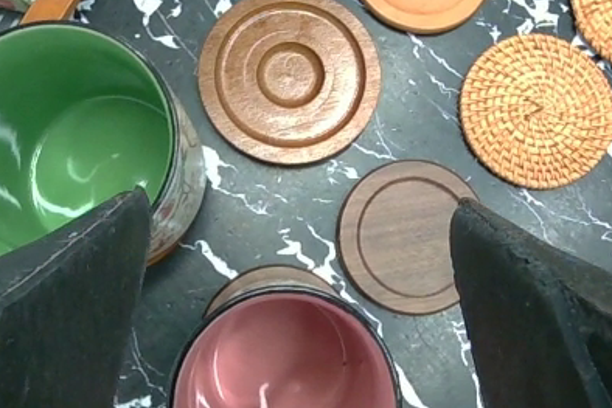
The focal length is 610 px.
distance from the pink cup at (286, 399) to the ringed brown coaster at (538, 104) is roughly 22.8 centimetres
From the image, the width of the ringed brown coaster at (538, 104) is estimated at 9.4 centimetres.
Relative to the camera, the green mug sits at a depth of 33.3 centimetres.
